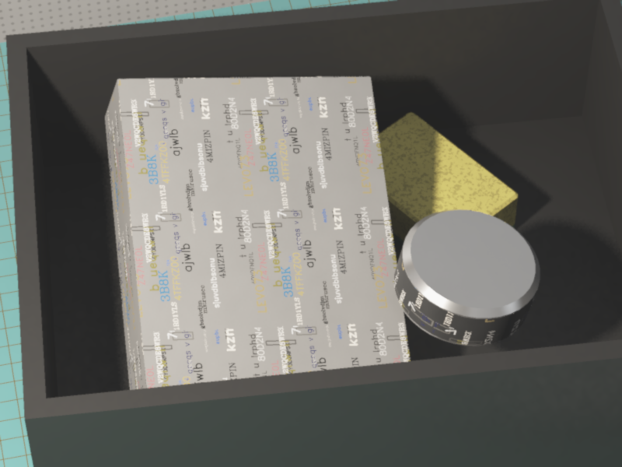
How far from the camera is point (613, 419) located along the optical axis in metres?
1.27

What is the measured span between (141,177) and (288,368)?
0.15 metres

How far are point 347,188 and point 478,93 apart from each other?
0.584 ft

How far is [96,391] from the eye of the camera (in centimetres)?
134.8

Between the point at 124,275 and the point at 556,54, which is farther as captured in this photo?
the point at 556,54

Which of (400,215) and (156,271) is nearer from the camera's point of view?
(156,271)

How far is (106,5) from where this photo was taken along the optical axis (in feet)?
6.14

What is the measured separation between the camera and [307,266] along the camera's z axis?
1.30 m

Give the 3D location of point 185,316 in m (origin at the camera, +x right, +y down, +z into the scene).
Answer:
(-0.075, 0.049, 1.271)

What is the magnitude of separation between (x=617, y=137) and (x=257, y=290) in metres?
0.27

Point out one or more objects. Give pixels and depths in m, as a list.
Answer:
- box (251, 228): 1.301 m

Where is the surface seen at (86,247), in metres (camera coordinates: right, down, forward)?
(-0.149, 0.009, 1.421)

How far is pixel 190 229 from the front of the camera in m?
1.29

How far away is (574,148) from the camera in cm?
147.6

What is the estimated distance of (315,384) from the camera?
1209 millimetres

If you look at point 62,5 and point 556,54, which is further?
point 62,5

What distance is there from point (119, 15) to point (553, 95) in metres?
0.54

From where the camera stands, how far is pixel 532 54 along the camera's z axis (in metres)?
1.44
